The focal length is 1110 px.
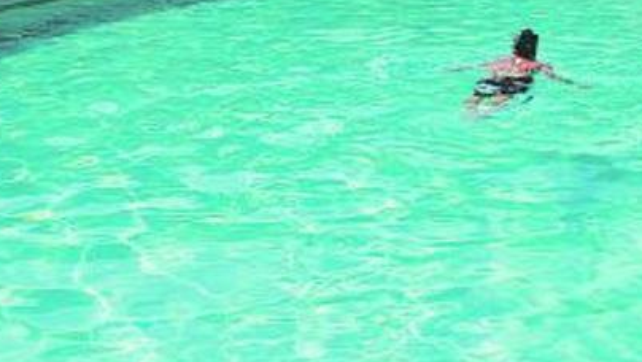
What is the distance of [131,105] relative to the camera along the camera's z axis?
13547 millimetres

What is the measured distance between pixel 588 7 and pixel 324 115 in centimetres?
789

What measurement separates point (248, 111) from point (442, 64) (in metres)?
3.33

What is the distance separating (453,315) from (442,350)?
21.0 inches

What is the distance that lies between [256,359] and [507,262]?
236 centimetres

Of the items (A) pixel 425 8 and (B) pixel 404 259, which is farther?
(A) pixel 425 8

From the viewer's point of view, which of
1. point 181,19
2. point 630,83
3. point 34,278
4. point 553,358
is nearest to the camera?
point 553,358

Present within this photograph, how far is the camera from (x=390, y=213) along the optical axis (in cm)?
977

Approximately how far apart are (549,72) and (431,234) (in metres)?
4.36

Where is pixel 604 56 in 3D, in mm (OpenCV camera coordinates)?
(3974, -1739, 15290)

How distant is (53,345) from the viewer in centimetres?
752

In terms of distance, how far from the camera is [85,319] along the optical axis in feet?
25.8

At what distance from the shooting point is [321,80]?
14.5 m

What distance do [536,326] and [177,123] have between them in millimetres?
6335

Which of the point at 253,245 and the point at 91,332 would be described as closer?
the point at 91,332

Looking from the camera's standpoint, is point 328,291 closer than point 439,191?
Yes

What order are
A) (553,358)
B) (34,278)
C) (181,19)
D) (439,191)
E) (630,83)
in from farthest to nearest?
(181,19) → (630,83) → (439,191) → (34,278) → (553,358)

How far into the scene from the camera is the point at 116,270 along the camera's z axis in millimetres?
8684

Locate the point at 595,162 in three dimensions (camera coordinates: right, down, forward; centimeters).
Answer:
(271, -17, 1088)

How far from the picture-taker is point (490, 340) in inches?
288

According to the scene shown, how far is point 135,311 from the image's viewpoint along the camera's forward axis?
313 inches

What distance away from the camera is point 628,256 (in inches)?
340

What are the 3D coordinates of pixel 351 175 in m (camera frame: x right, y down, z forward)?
(0.30, -0.05, 10.78)
